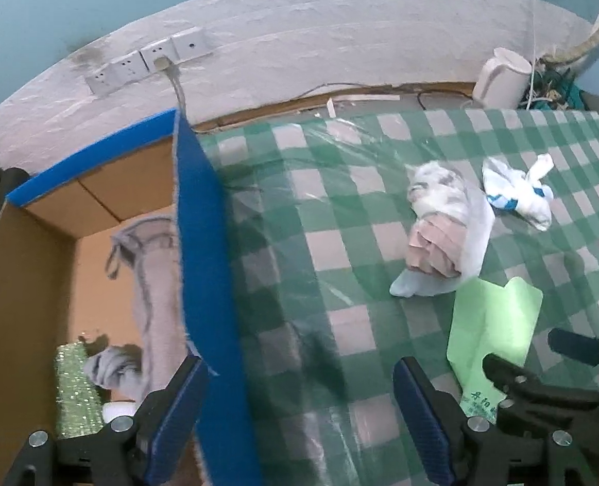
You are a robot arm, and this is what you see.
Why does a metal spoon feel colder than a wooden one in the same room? Metal conducts heat away from your hand faster than wood does.
Which one's further back, the long grey cloth near x=157, y=285 or the green glittery sponge near x=77, y=393? The green glittery sponge is the farther one.
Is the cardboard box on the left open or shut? Open at the top
Next, the distance between the blue-sided cardboard box near x=203, y=290 and the green glittery sponge near x=77, y=393. Roughly is fine. Roughly 18 cm.
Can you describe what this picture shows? A robot's gripper fingers reach over a table with a green and white checked cover, where crumpled items and a flat green item lie beside an open box with grey cloth inside.
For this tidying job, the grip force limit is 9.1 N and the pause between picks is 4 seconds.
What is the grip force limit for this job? The grip force limit is 9.1 N.
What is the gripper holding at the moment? The gripper does not appear to be holding anything.
